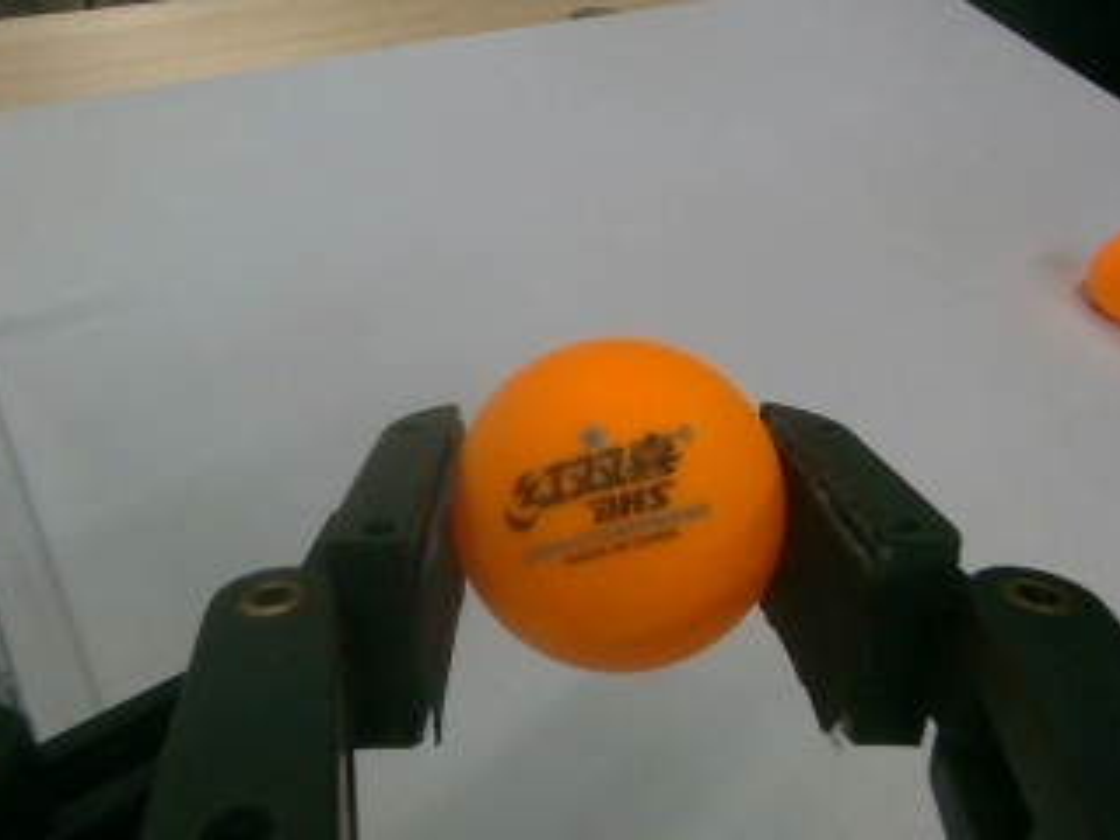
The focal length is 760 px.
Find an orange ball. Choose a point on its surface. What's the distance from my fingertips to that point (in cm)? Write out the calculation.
Where the fingertips would meet: pixel (600, 470), depth ≈ 11.4 cm
Orange ball: pixel (621, 477), depth ≈ 6.9 cm
Forward = object depth - fingertip depth = 6.9 - 11.4 = -4.5 cm
Right of the fingertips ≈ -0.2 cm
Down from the fingertips ≈ -0.2 cm
Total distance = √(forward² + right² + down²) = √((-4.5)² + (-0.2)² + (-0.2)²) = 4.5 cm
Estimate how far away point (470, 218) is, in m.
0.283
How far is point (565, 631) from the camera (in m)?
0.081
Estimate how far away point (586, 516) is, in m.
0.072
